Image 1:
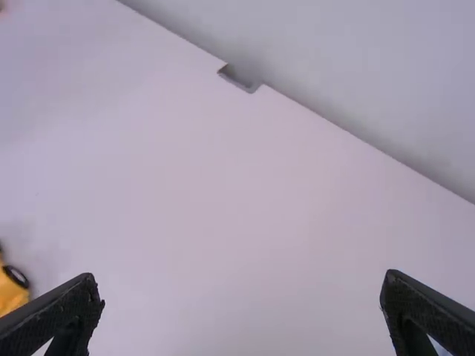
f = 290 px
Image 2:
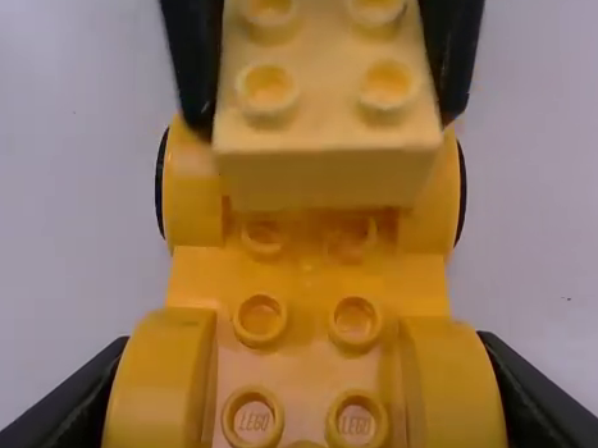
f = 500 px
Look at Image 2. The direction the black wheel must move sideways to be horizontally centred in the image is left.
